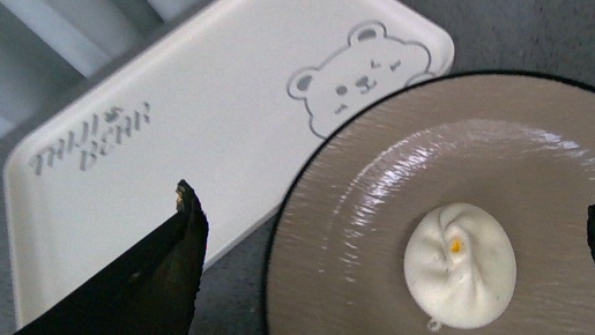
L/R of the round bun w.r.t. gripper:
right
the plate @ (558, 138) offset from gripper (L/R):
right: 4.1 inches
tool tip to the plate along axis:
5.2 inches
the round bun above/below tool axis (wrist cam):
down: 3.5 inches
remaining end effector advance to the round bun:
2.7 inches
